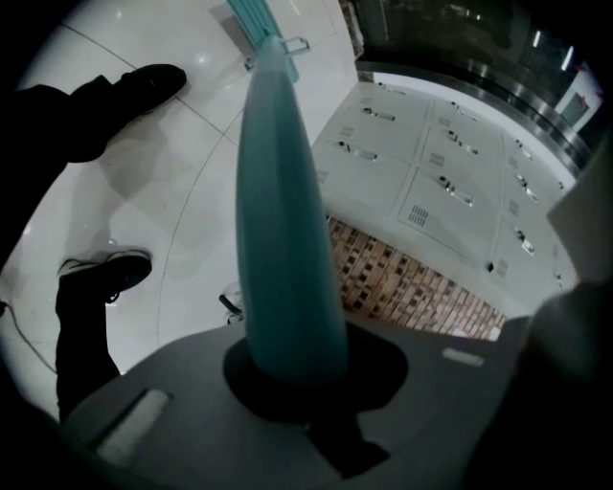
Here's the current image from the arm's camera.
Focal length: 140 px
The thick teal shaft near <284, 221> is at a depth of 6.8 centimetres.
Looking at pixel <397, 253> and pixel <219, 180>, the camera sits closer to pixel <219, 180>.
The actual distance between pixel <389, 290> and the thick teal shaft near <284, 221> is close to 84.9 centimetres.
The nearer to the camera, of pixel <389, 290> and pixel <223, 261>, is pixel <223, 261>.
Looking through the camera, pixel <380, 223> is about 48.6 centimetres away.
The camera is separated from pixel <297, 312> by 6.0 centimetres.
